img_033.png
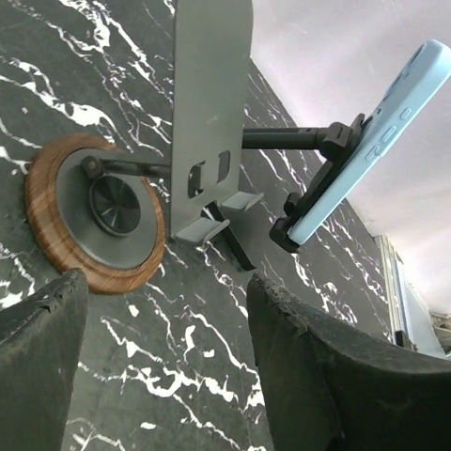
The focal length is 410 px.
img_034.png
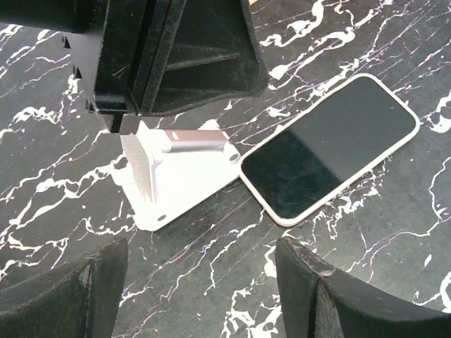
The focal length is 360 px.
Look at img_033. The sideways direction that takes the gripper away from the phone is left.
